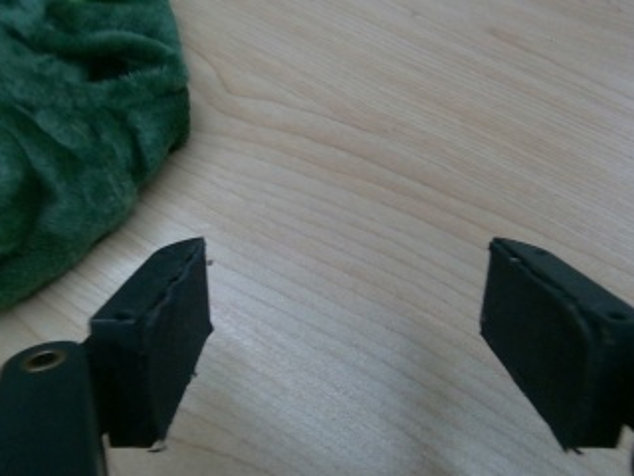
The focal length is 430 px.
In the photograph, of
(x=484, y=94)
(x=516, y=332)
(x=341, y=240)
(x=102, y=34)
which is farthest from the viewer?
(x=484, y=94)

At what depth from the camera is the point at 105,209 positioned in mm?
131

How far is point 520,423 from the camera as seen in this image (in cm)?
11.3

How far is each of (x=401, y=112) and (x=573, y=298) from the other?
0.119 metres

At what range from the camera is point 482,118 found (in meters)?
0.174

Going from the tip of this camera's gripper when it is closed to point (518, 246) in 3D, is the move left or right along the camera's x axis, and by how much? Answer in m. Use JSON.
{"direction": "right", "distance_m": 0.034}

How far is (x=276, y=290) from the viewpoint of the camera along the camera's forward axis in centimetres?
12.9

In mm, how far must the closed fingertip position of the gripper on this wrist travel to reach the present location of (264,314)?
30

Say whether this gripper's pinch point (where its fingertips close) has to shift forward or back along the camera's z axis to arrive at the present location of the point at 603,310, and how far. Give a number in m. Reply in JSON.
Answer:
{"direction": "back", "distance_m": 0.047}

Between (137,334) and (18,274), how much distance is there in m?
0.082

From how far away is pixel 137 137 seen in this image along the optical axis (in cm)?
13.9

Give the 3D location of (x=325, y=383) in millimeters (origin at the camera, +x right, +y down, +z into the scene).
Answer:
(2, 39, 115)

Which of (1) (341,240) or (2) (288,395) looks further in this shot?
(1) (341,240)

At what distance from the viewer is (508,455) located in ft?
0.358

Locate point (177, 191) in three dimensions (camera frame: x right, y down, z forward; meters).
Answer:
(-0.048, -0.016, 0.147)

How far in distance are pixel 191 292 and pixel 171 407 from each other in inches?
0.83

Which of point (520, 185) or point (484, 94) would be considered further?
point (484, 94)

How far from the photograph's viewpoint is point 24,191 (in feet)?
0.384

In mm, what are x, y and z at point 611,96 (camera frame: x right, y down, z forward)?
(126, -61, 185)

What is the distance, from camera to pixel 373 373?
4.64 inches

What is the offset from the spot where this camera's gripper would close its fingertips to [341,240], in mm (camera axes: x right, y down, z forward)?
(1, -5, 27)

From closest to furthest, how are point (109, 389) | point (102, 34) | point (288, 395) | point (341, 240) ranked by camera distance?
1. point (109, 389)
2. point (288, 395)
3. point (341, 240)
4. point (102, 34)

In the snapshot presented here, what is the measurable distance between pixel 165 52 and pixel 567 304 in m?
0.149

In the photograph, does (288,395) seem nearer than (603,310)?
No

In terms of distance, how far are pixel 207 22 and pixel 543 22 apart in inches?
6.41

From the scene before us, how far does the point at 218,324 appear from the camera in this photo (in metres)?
0.123

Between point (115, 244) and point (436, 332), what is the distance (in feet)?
0.334
